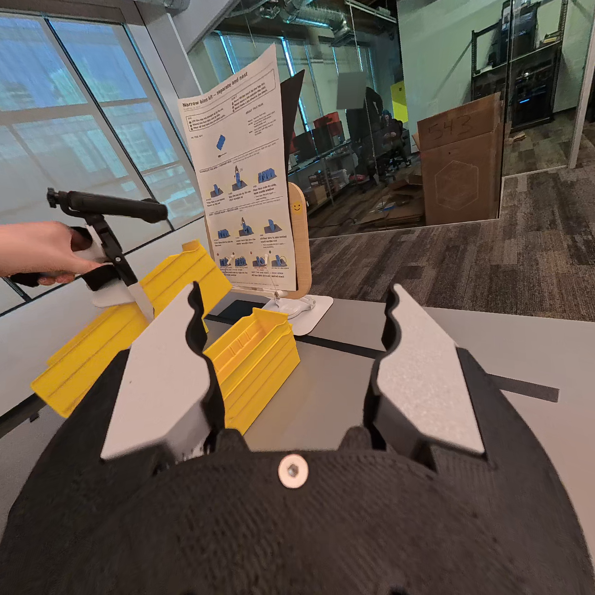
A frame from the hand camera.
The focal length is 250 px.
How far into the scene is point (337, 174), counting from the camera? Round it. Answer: 4.9 meters
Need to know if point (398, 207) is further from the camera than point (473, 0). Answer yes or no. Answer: No
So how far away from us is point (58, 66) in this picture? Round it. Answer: 2.3 meters
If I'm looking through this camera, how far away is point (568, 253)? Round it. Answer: 1.6 meters
